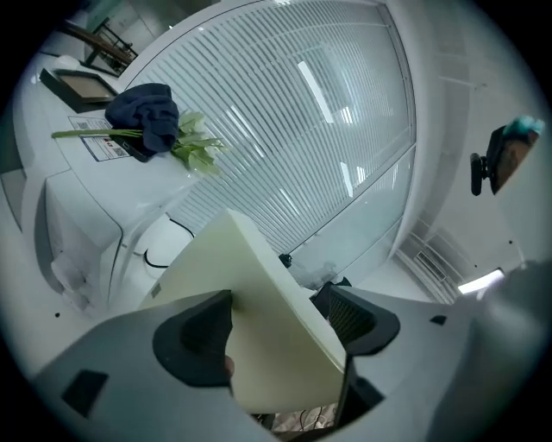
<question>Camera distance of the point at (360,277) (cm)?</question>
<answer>232.4 centimeters</answer>
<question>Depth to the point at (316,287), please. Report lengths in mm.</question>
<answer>1490 millimeters</answer>
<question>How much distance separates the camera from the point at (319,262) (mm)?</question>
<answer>1098 millimeters</answer>
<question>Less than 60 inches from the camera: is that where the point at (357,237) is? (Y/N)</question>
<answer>Y</answer>
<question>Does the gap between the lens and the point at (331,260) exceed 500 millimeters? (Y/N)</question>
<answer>Y</answer>
